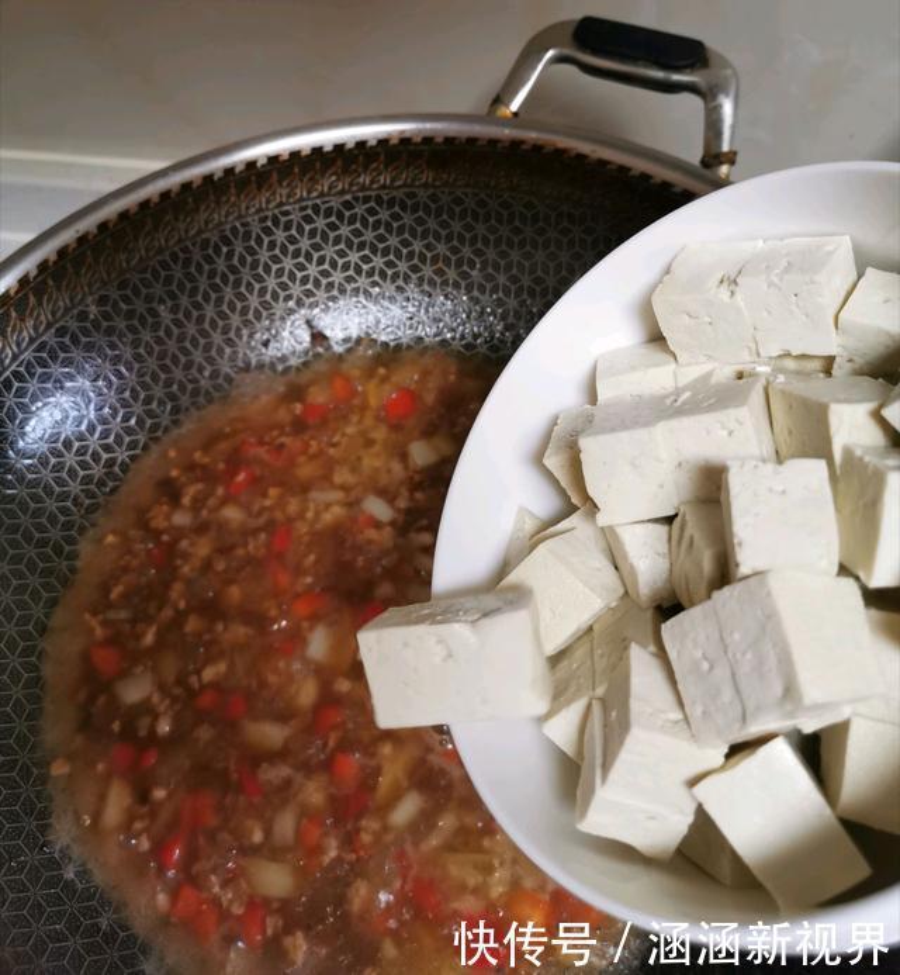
The 3D distance between the black handle grip near (639, 44) and the spot at pixel (114, 593) comes to 30.1 cm.
Relative to the camera, the wok handle sits at a depth of 54.3 cm.
From the camera's viewpoint, the farther of the spot at pixel (795, 533) and the spot at pixel (481, 187) is the spot at pixel (481, 187).
The black handle grip sits 54.2 cm from the camera.
In this image, the depth of the spot at pixel (114, 593) is roughly 58.9 cm.
